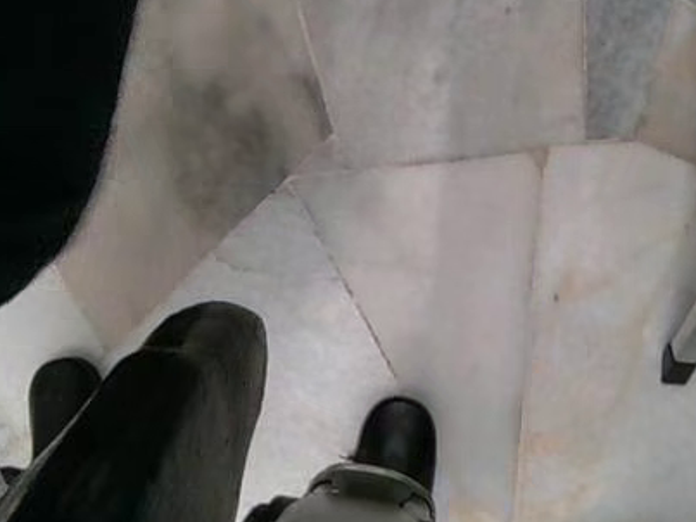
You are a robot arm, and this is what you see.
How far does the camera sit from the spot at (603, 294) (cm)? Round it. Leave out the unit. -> 62
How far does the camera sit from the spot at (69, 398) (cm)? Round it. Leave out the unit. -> 63
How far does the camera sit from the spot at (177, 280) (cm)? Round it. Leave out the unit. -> 65
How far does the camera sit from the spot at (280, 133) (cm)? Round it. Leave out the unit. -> 64
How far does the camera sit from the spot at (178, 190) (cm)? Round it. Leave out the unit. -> 65
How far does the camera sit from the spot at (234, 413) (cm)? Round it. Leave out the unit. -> 8
